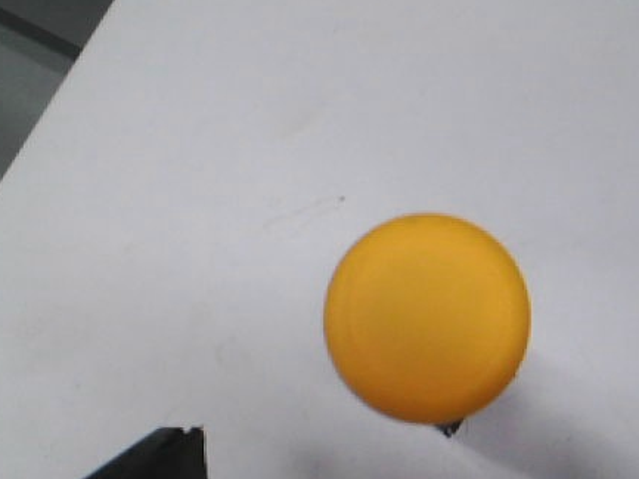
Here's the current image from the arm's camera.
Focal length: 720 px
Operator: How much is the width of the yellow button in millimetres? Just the number.
Robot: 39
Operator: Estimate the camera's range to the yellow button. Give it in millimetres. Just the number.
Robot: 132
